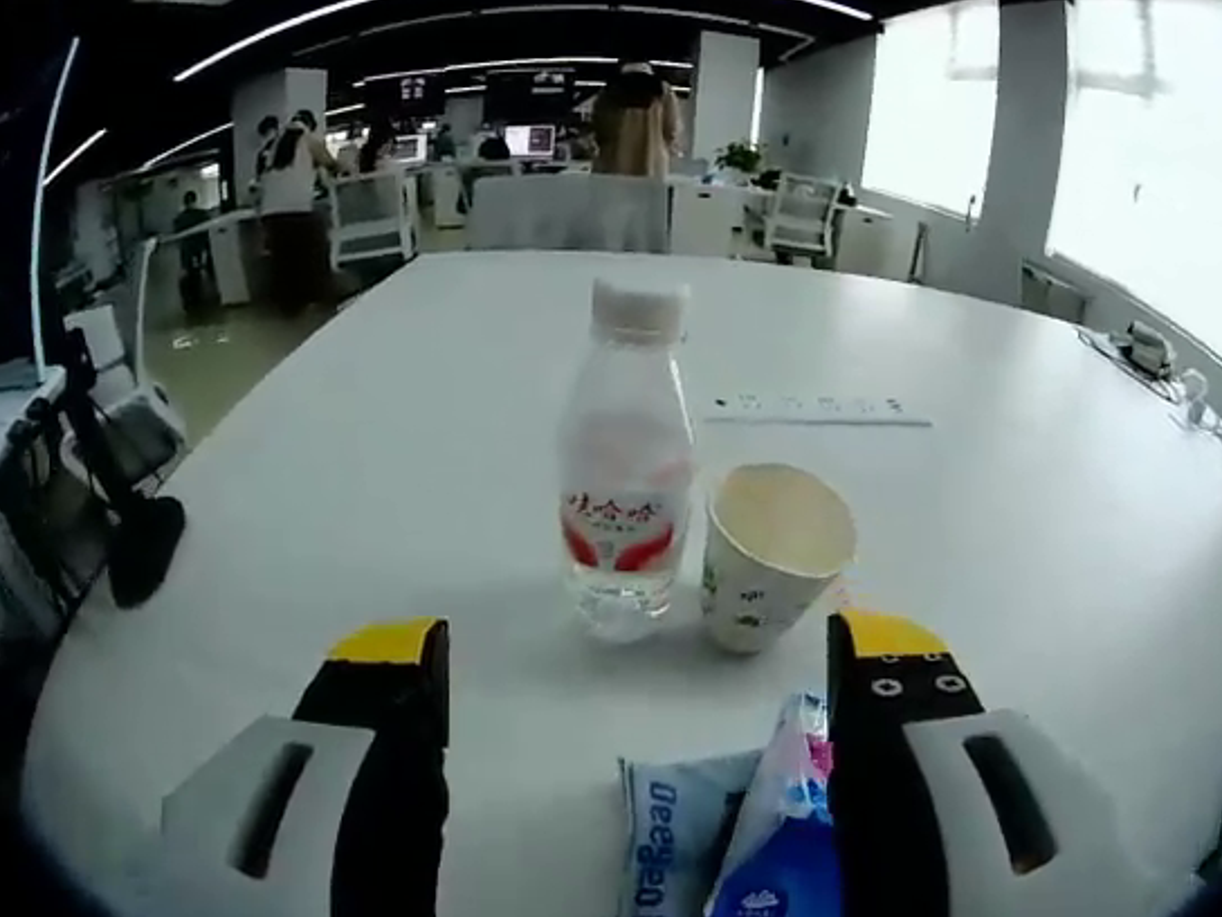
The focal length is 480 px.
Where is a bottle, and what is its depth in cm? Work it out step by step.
Location: (627, 434)
Opposite edges: (562, 460), (692, 460)
Apparent size = 692 − 562 = 130 px
Actual size ≈ 4.6 cm
Distance from the camera = focal length × actual size / apparent size = 480 × 4.6 / 130 = 17.0 cm
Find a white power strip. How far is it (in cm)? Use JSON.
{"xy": [726, 407], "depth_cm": 42.5}
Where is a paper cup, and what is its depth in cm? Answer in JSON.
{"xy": [782, 529], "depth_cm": 22.3}
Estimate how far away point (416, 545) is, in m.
0.266
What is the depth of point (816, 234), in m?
3.002
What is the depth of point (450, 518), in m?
0.288
